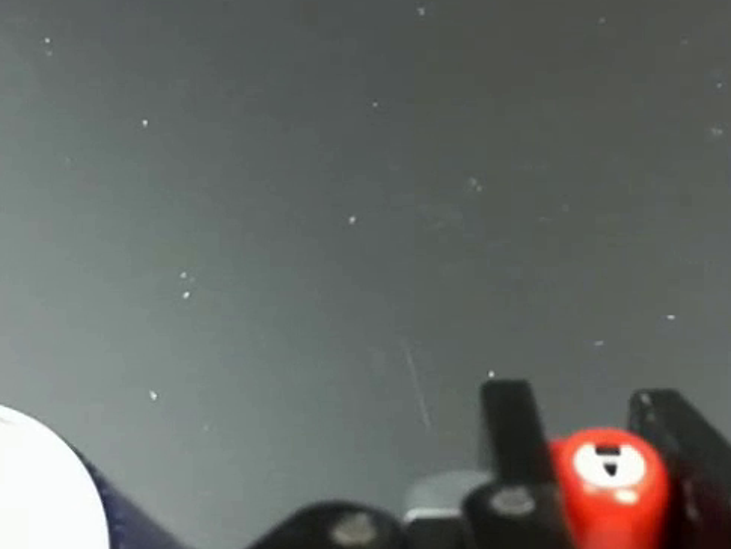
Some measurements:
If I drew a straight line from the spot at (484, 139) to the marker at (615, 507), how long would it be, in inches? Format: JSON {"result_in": 6.9}
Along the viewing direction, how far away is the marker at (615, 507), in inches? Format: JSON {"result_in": 5.7}
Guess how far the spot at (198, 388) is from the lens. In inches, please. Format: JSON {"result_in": 11.1}
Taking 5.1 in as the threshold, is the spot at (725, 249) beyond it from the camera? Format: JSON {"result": true}
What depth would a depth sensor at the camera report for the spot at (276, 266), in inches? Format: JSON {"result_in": 11.6}
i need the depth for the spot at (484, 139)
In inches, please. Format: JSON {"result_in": 12.1}
